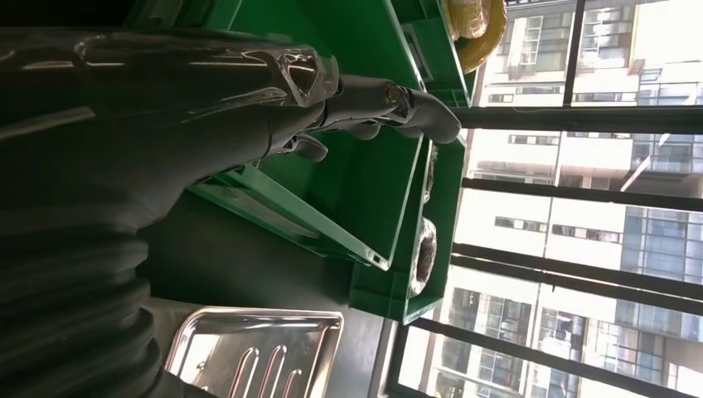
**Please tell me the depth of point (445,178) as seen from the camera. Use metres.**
0.717 metres from the camera.

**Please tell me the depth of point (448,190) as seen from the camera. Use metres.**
0.715 metres from the camera.

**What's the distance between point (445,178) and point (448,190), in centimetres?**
approx 2.4 centimetres

